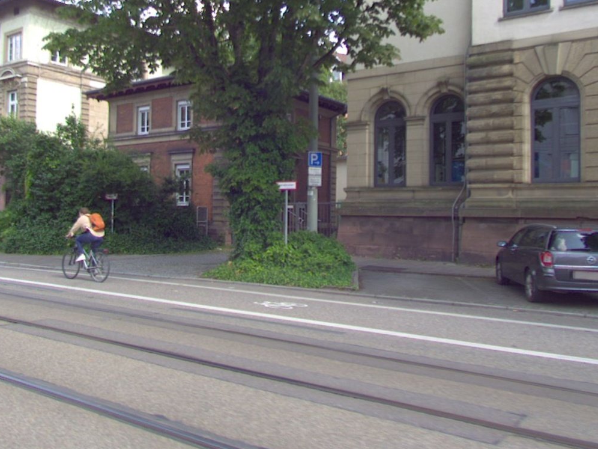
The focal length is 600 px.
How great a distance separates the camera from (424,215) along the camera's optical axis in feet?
65.2

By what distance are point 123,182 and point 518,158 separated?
12.9 metres

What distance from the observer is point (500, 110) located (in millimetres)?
18011

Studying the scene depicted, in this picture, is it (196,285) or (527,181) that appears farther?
(527,181)

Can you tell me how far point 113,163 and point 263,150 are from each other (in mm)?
9295

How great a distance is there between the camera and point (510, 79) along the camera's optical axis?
18.0m

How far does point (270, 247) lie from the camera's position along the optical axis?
50.4 ft

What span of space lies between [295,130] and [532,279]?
6610 mm

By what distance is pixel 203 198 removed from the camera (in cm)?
2530

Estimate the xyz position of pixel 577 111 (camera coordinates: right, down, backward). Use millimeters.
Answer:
(9139, -3665, -20747)

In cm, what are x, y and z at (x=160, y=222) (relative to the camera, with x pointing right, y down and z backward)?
(-529, -7, -2247)

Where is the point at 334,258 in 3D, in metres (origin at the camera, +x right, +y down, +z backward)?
(0.85, 0.80, -15.14)

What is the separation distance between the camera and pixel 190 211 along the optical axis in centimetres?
2371

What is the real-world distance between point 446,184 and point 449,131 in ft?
8.13

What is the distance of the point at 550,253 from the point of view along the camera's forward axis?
37.9ft

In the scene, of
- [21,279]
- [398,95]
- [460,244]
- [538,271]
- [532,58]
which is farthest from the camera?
[398,95]

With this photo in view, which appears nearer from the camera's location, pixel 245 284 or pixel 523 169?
pixel 245 284

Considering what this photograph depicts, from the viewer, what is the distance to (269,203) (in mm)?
15266

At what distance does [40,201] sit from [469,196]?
1514 centimetres

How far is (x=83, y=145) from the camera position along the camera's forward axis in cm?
2314

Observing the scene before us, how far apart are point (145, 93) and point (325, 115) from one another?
9659mm

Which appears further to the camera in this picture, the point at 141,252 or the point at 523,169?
the point at 141,252

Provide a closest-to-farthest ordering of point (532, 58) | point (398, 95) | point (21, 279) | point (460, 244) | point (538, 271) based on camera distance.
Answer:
1. point (538, 271)
2. point (21, 279)
3. point (532, 58)
4. point (460, 244)
5. point (398, 95)
